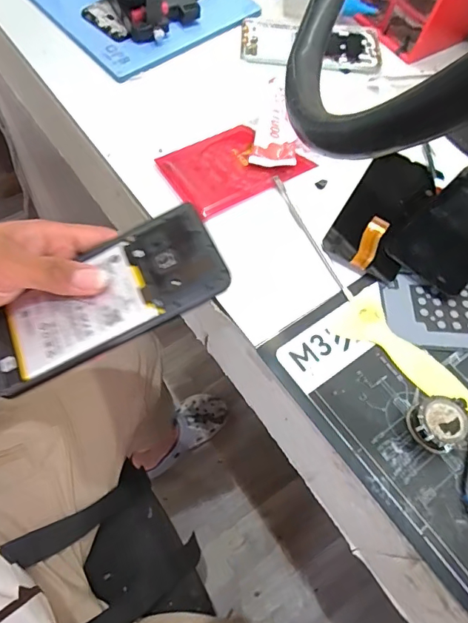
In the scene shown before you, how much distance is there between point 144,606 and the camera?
19.32 inches

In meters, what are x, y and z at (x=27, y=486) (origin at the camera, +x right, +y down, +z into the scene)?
(-0.228, 0.193, 0.462)

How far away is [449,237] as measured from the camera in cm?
43.9

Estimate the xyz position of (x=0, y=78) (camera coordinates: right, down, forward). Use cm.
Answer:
(-40.4, -39.8, 73.4)

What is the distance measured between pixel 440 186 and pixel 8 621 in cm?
52.9

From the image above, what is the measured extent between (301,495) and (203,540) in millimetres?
253

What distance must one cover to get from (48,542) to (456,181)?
56.4 centimetres

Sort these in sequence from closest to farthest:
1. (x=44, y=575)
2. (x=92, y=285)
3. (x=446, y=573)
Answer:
(x=92, y=285) < (x=446, y=573) < (x=44, y=575)

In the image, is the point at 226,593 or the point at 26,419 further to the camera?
the point at 226,593

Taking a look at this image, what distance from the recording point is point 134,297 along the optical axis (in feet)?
0.93

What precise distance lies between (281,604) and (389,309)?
0.85 meters

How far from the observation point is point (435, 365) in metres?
0.39

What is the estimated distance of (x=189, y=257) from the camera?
0.29 meters

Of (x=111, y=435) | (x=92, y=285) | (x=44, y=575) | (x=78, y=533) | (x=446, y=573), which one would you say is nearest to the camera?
(x=92, y=285)

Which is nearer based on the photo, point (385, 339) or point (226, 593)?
point (385, 339)

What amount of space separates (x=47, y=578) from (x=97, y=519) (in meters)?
0.09

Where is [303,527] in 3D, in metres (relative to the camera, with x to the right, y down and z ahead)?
(0.154, 0.506, 1.044)

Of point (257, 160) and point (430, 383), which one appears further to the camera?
point (257, 160)

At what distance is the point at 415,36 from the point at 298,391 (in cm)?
44.9

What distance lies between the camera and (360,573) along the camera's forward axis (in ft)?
3.36

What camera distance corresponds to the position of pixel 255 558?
1003mm

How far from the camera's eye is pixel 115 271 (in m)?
0.29

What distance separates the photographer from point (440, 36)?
55.7 cm
